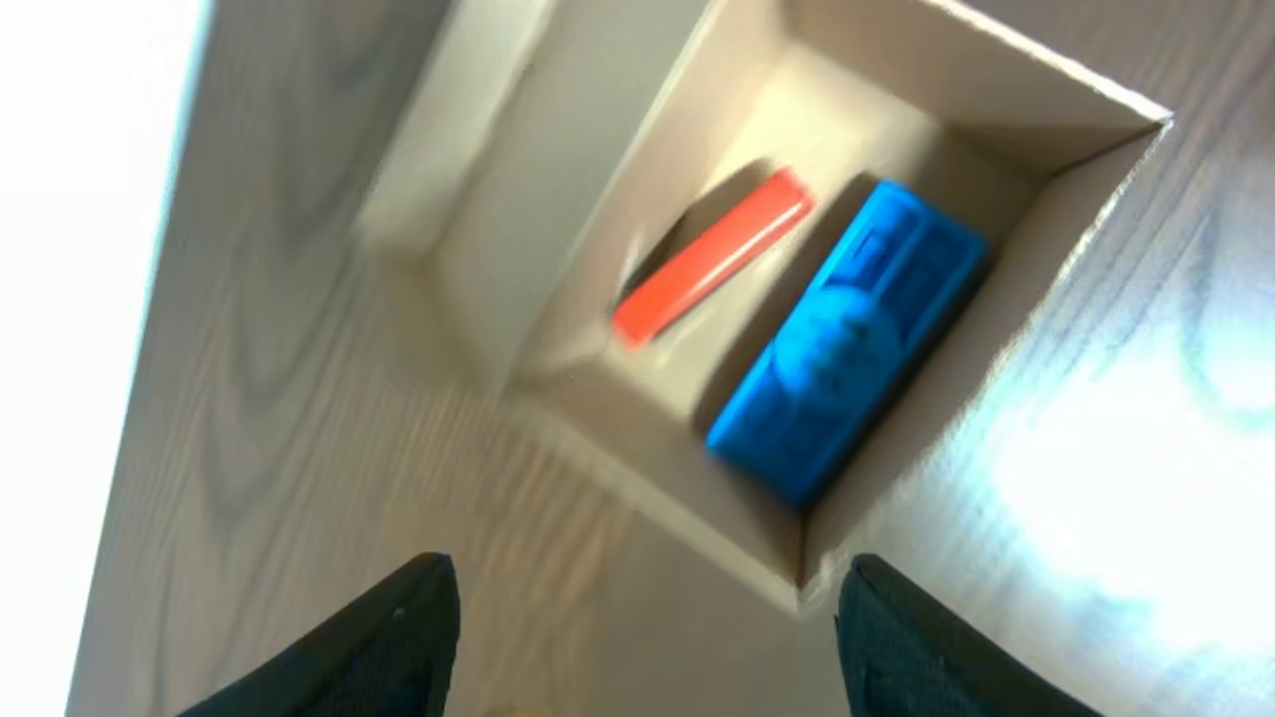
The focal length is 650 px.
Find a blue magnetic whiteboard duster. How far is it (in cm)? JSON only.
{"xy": [897, 271], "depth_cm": 27.7}
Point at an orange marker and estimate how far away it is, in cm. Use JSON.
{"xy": [777, 206], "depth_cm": 28.1}
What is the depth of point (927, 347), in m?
0.292
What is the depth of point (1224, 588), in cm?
27.7
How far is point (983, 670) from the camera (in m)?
0.061
